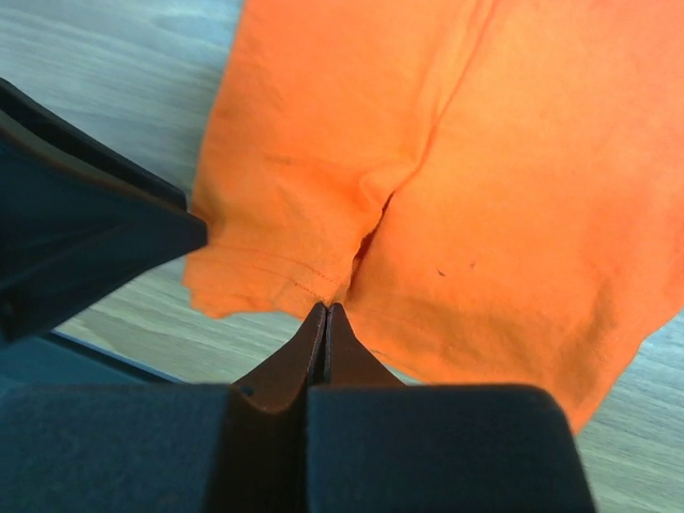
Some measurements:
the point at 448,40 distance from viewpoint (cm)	16.4
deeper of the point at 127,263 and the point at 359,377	point at 127,263
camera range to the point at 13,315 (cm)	13.2
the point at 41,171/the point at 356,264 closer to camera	point at 41,171
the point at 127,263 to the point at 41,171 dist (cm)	4.7
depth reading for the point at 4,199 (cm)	11.6
